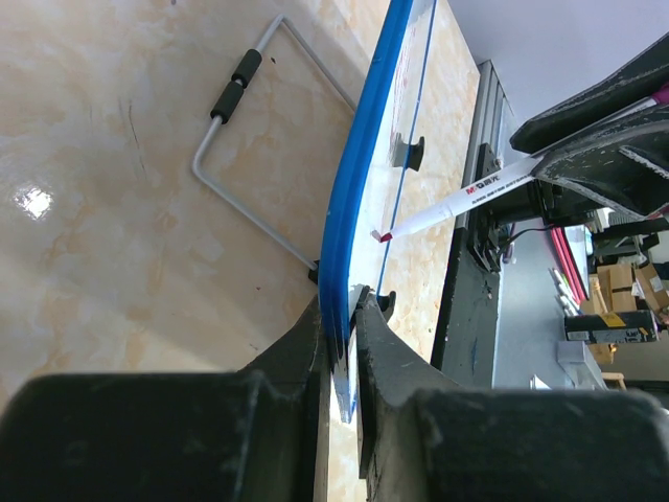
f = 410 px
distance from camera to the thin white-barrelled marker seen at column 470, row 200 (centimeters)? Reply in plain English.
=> From the lens, the thin white-barrelled marker seen at column 470, row 200 is about 18.7 centimeters away.
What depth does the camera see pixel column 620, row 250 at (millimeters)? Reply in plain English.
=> The range from the camera to pixel column 620, row 250 is 4144 millimeters.
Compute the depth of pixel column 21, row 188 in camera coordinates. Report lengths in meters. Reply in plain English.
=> Pixel column 21, row 188 is at a depth of 0.153 meters.
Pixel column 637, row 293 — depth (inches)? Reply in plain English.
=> The distance from the camera to pixel column 637, row 293 is 132.3 inches.
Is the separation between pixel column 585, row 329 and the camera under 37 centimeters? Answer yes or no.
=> No.
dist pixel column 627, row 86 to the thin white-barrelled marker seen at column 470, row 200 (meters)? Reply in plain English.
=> Between pixel column 627, row 86 and the thin white-barrelled marker seen at column 470, row 200, the distance is 0.075 meters.
